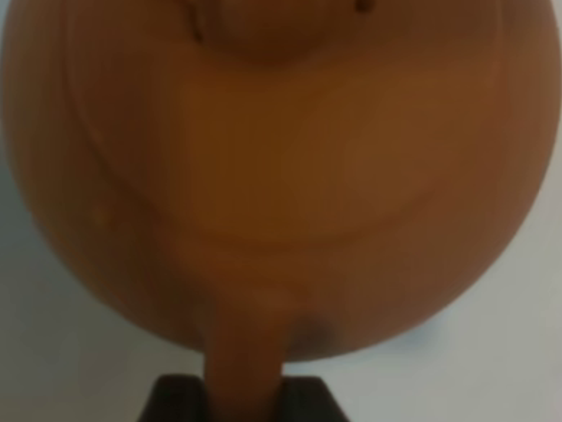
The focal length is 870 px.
Input: What's the distance to point 55,314 from the camera position (cm)?
Output: 23.6
Input: Find the depth of point 513,252. Report lengths in cm.
Output: 21.6
Input: how far point 100,421 from point 55,314
Report lengths in cm.
Output: 3.1
Input: what is distance of point 54,375 to the camera
Report lengths in cm.
Output: 23.8
Input: What's the range from the camera to point 32,242 (cm)?
Output: 23.5
Input: What's the z-distance of point 543,418 from the camera (cm)?
Output: 22.0
Input: What's nearer the camera in this picture, point 198,398 or point 100,421?
Output: point 198,398
Input: How long would a straight line from point 32,242 to point 543,418 be (cm)?
Output: 13.8
